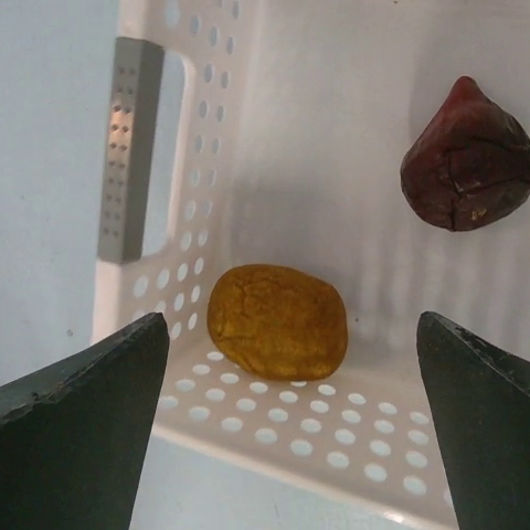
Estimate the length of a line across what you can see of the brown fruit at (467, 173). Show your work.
Actual size ≈ 4.8 cm
Endpoints: (433, 224), (509, 114)
Size in pixels = √((509 − 433)² + (224 − 114)²) = 134 px
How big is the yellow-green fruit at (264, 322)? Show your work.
Actual size ≈ 6.2 cm
Endpoints: (208, 322), (346, 322)
Size in pixels = 346 − 208 = 138 px
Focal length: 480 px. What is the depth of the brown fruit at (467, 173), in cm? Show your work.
Distance = focal length × actual size / size in pixels = 480 × 4.8 / 134 = 17.2 cm
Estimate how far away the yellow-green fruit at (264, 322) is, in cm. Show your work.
Distance = focal length × actual size / size in pixels = 480 × 6.2 / 138 = 21.6 cm
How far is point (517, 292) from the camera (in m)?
0.217
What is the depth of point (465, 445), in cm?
10.8
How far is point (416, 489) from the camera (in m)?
0.173
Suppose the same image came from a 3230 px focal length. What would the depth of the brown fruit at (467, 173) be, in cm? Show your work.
Distance = focal length × actual size / size in pixels = 3230 × 4.8 / 134 = 115.7 cm
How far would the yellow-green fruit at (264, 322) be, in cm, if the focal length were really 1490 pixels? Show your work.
Distance = focal length × actual size / size in pixels = 1490 × 6.2 / 138 = 66.9 cm
